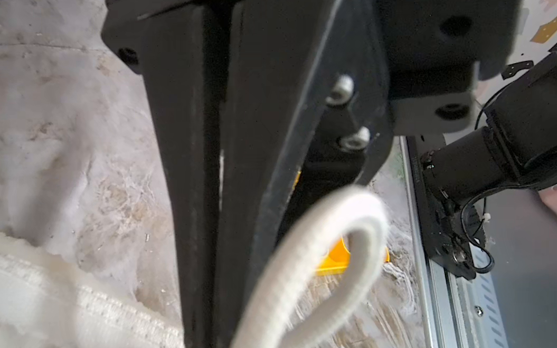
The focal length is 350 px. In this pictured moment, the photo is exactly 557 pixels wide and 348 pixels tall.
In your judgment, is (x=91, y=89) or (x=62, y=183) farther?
(x=91, y=89)

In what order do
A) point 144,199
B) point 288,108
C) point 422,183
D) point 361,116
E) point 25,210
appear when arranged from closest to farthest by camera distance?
1. point 288,108
2. point 361,116
3. point 25,210
4. point 144,199
5. point 422,183

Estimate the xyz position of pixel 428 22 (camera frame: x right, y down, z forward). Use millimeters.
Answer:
(31, -31, 94)

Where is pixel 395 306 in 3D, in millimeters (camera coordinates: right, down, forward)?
(89, 100, 308)

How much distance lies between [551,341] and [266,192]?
1.802 feet

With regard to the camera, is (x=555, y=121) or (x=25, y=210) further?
(x=555, y=121)

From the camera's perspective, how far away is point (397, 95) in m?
0.11

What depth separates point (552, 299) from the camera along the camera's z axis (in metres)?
0.56

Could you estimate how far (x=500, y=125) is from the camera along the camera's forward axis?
394 mm

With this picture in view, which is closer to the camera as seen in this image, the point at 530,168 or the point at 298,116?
the point at 298,116

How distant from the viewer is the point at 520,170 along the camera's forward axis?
382mm

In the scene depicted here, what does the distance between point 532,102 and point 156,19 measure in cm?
37.2

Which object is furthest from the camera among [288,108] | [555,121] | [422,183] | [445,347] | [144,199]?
[422,183]

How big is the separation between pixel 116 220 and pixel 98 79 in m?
0.09

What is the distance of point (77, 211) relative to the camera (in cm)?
15.7

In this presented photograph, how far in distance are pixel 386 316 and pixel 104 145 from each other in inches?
9.40

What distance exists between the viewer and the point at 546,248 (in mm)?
639

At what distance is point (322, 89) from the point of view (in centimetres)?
7.4

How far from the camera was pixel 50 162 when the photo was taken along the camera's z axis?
0.16 meters

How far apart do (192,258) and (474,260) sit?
0.43 metres

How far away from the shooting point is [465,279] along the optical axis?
410mm

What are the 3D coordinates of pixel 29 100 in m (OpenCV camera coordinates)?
(-0.129, -0.037, 0.164)

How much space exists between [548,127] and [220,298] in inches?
14.64
